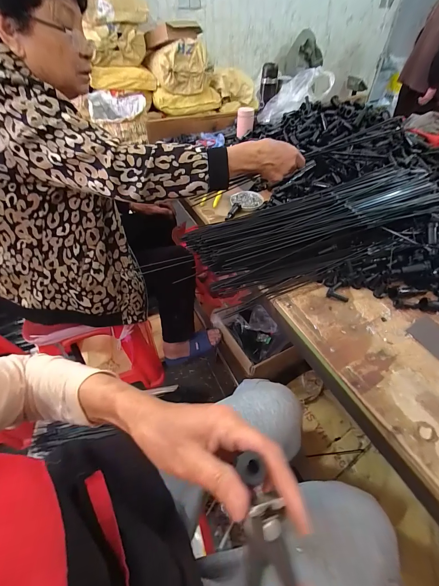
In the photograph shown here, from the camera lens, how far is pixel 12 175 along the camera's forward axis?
51.7 cm

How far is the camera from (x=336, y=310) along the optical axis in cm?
47.8

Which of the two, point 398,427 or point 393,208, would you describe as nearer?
point 398,427

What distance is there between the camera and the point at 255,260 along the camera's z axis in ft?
2.432

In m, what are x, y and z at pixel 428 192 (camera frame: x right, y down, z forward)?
(0.451, -0.216, 0.573)

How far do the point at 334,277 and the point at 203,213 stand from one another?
385 millimetres

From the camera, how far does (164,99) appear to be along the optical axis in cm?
179.5

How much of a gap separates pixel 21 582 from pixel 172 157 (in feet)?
1.760

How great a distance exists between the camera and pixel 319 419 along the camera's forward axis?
40.34 inches

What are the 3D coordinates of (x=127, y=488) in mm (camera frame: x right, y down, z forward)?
(-137, 291, 398)

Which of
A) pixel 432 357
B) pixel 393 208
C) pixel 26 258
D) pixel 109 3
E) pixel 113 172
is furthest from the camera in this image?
pixel 109 3

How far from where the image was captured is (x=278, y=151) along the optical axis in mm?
530

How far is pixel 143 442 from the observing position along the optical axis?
222 mm

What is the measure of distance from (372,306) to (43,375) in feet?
1.712

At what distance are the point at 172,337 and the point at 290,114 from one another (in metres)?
0.898

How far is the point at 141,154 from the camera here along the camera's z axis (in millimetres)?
487

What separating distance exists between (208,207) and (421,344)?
556 millimetres

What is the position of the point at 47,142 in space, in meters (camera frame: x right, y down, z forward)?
(-0.306, -0.267, 0.472)

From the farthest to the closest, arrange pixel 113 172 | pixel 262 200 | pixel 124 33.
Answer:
pixel 124 33 > pixel 262 200 > pixel 113 172

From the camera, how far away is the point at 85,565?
1.002 ft

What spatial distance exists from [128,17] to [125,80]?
1.096ft

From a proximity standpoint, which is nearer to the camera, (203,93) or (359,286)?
(359,286)

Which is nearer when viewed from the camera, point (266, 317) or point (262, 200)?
point (262, 200)
